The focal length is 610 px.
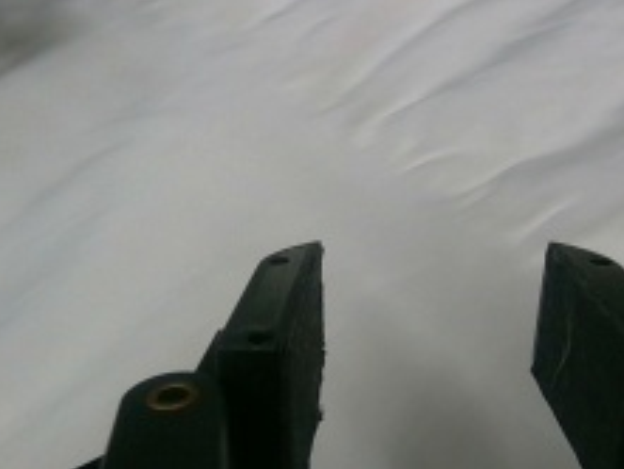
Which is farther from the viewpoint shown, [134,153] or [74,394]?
[134,153]

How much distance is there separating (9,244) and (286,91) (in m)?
0.122

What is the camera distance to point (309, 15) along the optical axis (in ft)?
0.977

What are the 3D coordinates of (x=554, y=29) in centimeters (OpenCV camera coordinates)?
(10.8, -9.0, 26.7)

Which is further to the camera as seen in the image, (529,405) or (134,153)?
(134,153)

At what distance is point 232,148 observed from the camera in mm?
248

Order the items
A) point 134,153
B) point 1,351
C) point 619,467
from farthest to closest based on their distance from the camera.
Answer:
point 134,153
point 1,351
point 619,467

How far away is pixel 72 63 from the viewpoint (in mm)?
301

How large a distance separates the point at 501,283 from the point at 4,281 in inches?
6.57

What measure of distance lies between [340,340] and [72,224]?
11.1 centimetres

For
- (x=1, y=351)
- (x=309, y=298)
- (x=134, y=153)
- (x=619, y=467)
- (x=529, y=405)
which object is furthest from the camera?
(x=134, y=153)

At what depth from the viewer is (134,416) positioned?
67 mm

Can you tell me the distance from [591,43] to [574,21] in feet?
0.057

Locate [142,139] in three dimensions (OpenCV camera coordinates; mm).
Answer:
(-68, -38, 259)

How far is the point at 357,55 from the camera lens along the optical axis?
27.4cm

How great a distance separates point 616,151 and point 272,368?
192mm

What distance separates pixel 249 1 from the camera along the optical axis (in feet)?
1.025

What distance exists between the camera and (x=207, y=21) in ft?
1.005

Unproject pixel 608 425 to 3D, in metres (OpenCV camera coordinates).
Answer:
(0.039, 0.025, 0.076)

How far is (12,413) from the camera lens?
187 millimetres

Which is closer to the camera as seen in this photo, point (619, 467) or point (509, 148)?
point (619, 467)

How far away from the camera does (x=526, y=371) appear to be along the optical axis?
17.1cm

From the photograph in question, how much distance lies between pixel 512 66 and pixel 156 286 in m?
0.168
